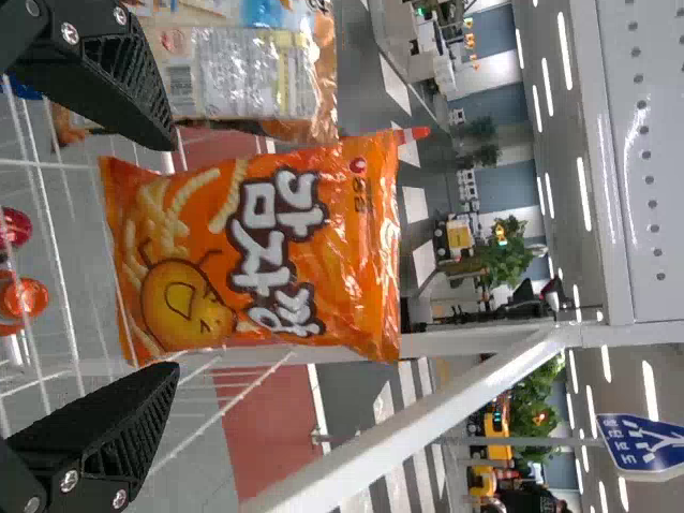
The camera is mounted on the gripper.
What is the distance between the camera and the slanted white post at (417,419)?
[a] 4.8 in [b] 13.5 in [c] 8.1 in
[c] 8.1 in
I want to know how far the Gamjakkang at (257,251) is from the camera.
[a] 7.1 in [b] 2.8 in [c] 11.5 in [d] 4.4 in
[c] 11.5 in
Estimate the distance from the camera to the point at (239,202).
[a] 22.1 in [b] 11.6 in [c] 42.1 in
[b] 11.6 in
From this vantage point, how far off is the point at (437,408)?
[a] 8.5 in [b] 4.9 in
[a] 8.5 in
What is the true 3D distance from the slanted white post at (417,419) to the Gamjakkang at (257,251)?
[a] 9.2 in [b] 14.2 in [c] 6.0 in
[c] 6.0 in
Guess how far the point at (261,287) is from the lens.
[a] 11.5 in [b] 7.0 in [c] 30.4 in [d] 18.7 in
[a] 11.5 in
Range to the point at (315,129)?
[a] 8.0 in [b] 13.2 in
[b] 13.2 in
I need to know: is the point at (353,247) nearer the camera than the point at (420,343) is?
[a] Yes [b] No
[a] Yes
